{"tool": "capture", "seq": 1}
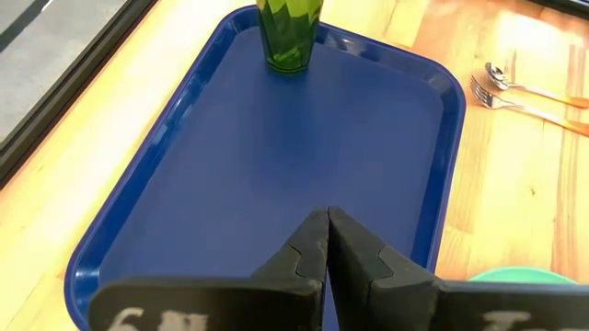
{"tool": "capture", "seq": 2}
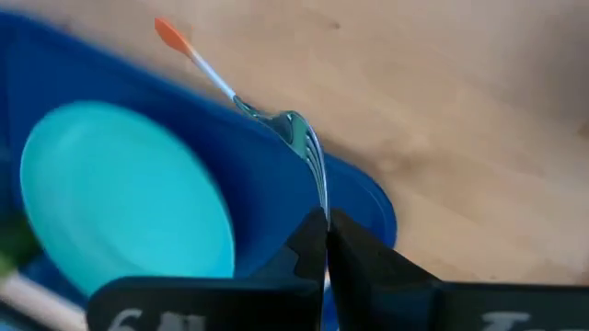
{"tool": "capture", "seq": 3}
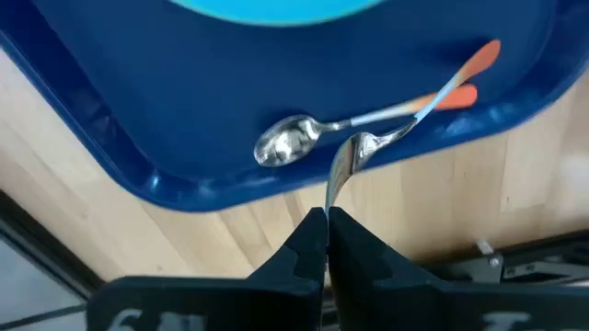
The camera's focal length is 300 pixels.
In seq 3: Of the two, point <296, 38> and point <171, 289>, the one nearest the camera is point <171, 289>.
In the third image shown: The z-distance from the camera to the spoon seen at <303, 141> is 229 millimetres.
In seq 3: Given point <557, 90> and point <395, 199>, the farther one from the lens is point <395, 199>.
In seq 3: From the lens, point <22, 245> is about 279 millimetres away.
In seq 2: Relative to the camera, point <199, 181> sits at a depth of 295 millimetres.
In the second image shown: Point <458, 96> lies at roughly 221 millimetres from the camera.
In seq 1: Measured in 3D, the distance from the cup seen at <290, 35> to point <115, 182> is 268 millimetres.
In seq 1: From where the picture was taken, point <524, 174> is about 391 millimetres away.
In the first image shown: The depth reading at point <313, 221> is 92 millimetres.
